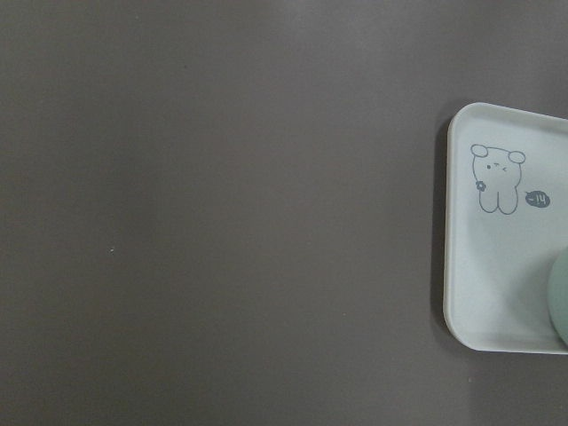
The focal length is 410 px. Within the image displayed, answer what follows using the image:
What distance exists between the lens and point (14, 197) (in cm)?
28.9

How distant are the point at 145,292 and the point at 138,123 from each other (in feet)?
0.42

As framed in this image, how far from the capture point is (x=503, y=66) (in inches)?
15.83

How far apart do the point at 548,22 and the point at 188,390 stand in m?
0.49

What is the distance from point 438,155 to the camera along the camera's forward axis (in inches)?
14.68

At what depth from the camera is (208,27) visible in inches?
13.27

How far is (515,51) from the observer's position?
40.8 cm

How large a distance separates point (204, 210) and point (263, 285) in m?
0.07

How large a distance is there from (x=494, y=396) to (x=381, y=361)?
0.11 metres

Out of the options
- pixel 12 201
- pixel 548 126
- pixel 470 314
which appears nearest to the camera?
pixel 12 201

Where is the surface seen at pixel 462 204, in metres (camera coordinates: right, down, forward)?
(0.160, -0.010, 0.371)

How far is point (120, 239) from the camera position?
302 millimetres

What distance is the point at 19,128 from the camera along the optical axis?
0.29 meters

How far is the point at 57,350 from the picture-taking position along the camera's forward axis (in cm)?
28.4

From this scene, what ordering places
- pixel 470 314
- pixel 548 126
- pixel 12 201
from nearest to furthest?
pixel 12 201 → pixel 470 314 → pixel 548 126

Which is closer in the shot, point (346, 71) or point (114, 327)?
point (114, 327)

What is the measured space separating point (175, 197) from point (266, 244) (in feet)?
0.26

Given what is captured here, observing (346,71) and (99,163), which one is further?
(346,71)

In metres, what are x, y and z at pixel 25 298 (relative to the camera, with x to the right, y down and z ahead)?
(-0.178, 0.057, 0.283)

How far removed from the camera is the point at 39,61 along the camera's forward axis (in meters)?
0.30

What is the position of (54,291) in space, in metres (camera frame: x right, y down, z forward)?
(-0.161, 0.053, 0.288)

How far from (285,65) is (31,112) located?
0.20 meters
